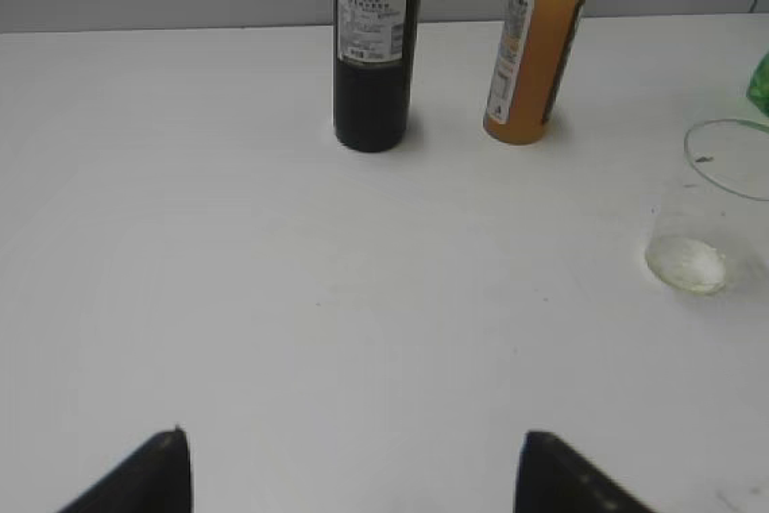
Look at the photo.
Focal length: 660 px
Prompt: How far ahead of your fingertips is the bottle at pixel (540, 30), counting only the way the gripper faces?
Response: The bottle at pixel (540, 30): 0.39 metres.

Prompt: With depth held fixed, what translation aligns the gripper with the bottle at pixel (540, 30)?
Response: 0.13 metres right and 0.09 metres up in the end effector's frame.

